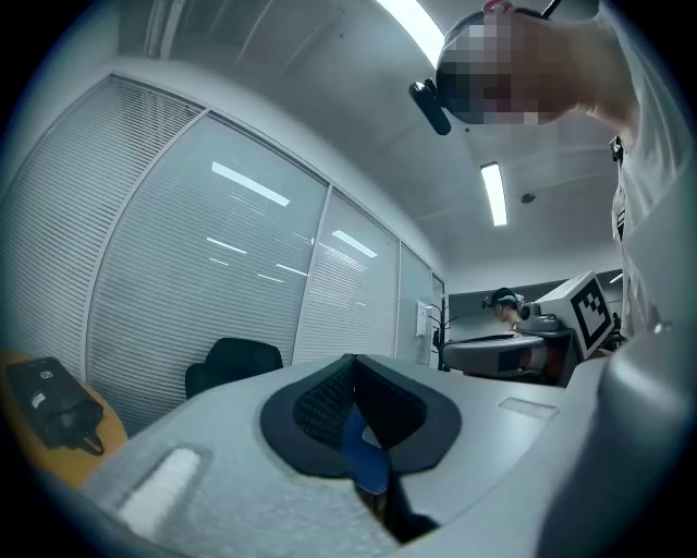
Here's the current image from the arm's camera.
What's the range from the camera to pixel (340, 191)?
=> 1.30 m.
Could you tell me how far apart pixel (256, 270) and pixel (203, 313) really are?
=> 0.34 m.
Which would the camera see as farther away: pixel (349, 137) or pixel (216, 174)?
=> Pixel (349, 137).
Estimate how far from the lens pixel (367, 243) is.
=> 1.48 m.
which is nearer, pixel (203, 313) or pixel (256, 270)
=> Pixel (203, 313).
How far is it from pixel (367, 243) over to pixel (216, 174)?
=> 1.24 m.
